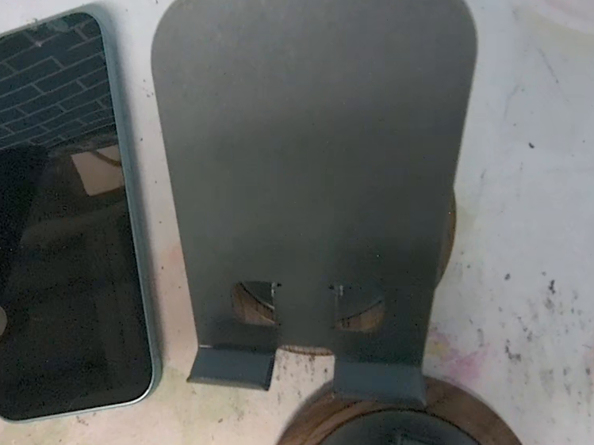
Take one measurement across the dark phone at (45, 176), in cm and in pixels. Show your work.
Physical span ~ 14.7 cm
Opposite edges: (26, 28), (77, 412)
Apparent span = sqrt((77 - 26)**2 + (412 - 28)**2) = 387 px
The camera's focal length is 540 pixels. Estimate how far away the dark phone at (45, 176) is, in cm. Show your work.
Depth = focal length * physical span / apparent span = 540 * 14.7 / 387 = 20.5 cm
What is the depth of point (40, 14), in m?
0.23
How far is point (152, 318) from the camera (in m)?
0.21
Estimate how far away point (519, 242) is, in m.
0.19
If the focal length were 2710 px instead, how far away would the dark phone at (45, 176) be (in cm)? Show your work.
Depth = focal length * physical span / apparent span = 2710 * 14.7 / 387 = 102.9 cm
